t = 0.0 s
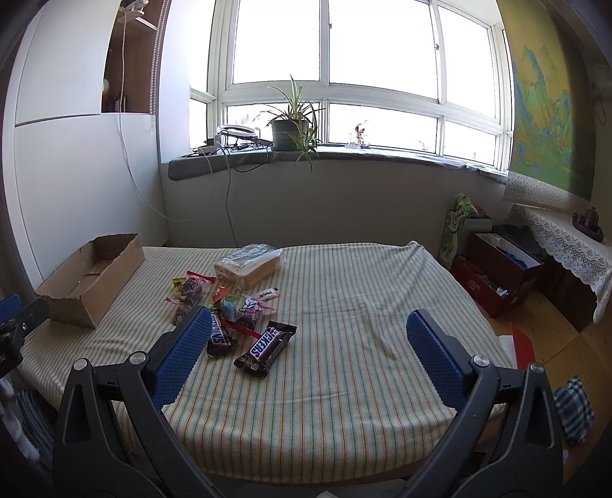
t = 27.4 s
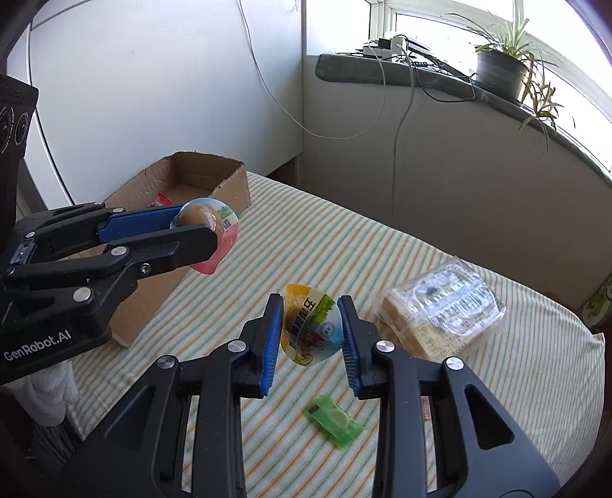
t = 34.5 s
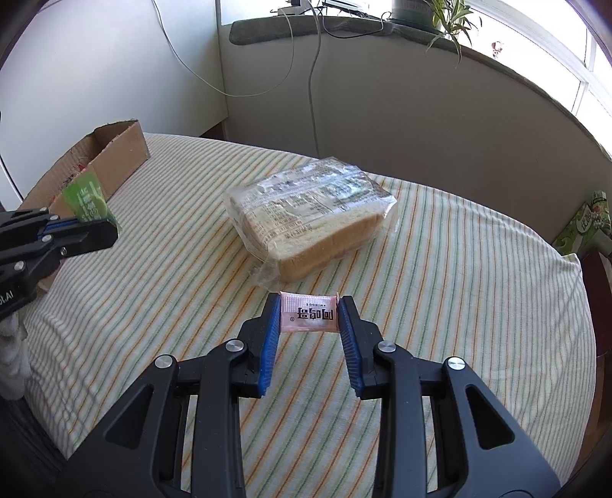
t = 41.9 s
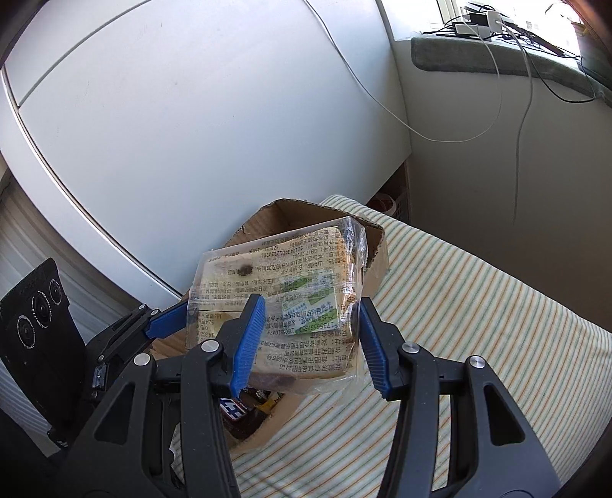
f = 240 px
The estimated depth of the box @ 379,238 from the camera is 22.3 cm.
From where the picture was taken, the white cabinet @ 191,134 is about 22.9 cm away.
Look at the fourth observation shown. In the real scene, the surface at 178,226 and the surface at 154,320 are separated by 15.3 cm, point to point.
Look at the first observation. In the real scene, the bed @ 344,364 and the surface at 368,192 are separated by 69.1 cm, point to point.
